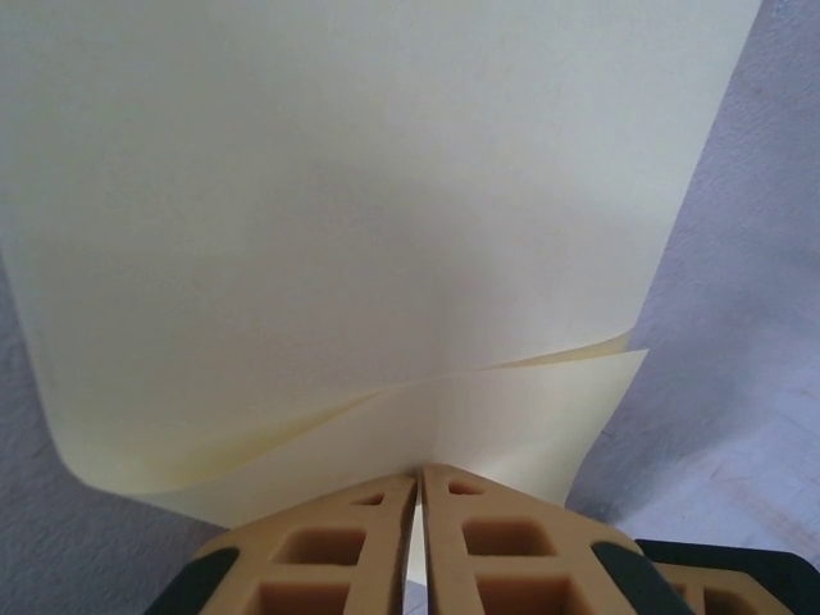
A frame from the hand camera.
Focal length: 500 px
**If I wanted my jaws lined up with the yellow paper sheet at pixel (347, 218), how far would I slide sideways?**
It comes to 8 millimeters left.

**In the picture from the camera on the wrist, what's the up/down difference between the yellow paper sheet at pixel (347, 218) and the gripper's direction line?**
Just 55 millimeters up.

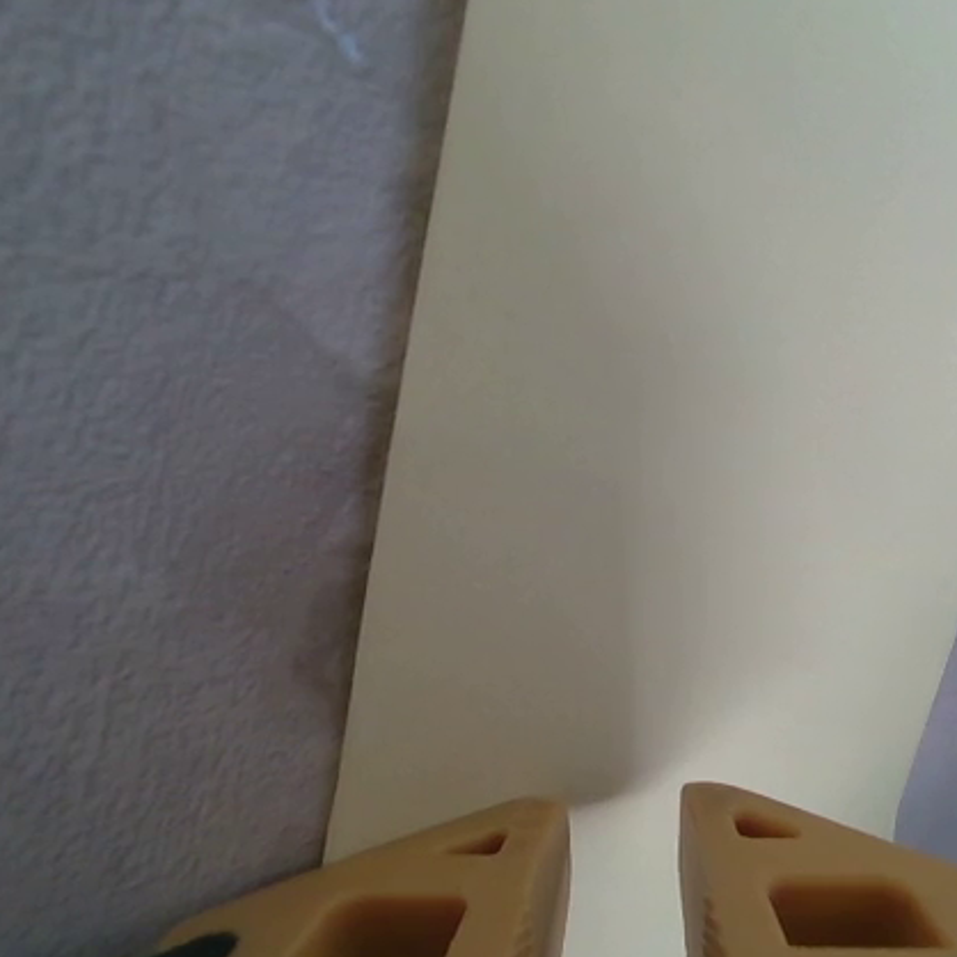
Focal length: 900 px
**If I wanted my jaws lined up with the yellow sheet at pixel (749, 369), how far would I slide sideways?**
It comes to 14 millimeters right.

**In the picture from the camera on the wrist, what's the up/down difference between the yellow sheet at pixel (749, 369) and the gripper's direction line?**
Just 45 millimeters up.

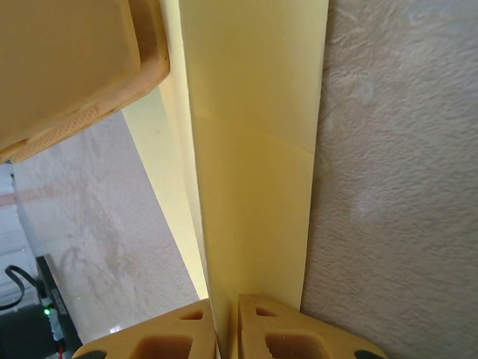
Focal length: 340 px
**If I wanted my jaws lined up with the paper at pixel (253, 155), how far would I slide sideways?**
It comes to 4 millimeters right.

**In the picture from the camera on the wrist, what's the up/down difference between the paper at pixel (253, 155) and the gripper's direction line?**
Just 47 millimeters up.

